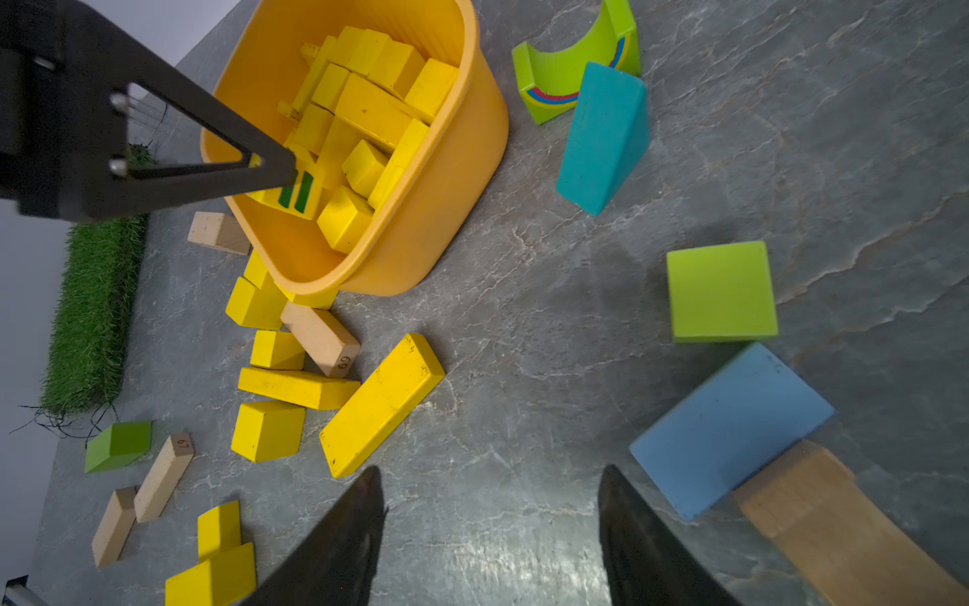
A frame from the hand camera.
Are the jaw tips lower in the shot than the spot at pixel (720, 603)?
No

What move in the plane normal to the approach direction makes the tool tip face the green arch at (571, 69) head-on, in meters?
Right by 0.044 m and up by 0.107 m

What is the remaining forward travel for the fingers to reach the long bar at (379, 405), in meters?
0.087 m

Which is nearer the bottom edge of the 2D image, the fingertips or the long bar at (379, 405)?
The fingertips

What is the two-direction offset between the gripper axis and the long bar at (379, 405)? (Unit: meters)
Left by 0.063 m and down by 0.054 m

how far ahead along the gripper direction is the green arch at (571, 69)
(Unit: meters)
0.151 m

